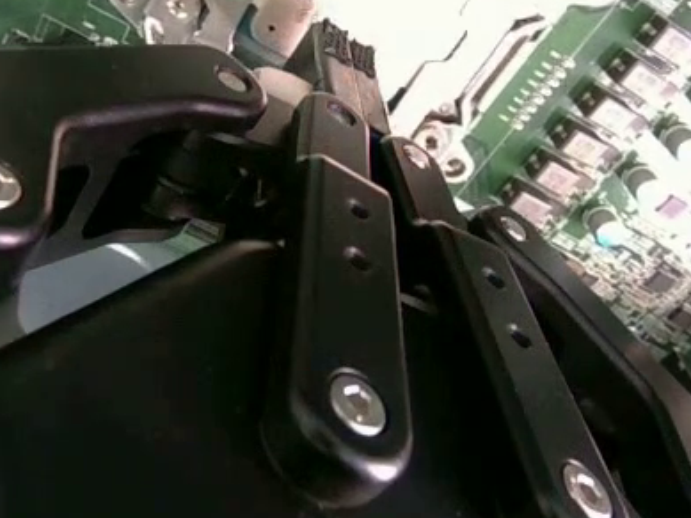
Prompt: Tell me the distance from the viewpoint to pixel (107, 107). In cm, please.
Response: approximately 9.1 cm

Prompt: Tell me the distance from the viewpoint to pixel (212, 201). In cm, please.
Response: approximately 11.8 cm

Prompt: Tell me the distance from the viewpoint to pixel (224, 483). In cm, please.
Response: approximately 6.4 cm

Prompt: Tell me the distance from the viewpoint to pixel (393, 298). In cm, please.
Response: approximately 8.8 cm

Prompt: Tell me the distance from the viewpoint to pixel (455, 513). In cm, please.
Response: approximately 7.6 cm

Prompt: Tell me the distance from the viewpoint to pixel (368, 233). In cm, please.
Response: approximately 9.7 cm

